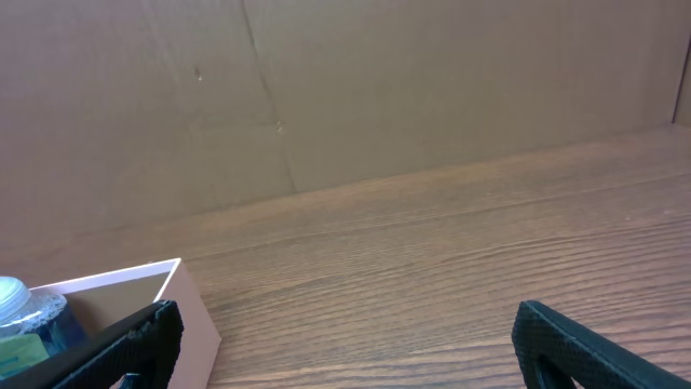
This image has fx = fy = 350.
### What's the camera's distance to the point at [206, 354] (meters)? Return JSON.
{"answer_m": 0.319}

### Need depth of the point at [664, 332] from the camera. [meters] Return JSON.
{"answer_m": 0.268}

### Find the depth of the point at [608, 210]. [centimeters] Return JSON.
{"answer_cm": 41.7}

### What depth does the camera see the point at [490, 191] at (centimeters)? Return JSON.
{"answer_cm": 51.4}

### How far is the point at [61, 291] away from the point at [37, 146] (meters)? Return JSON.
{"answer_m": 0.428}

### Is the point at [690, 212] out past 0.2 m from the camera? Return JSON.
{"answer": true}

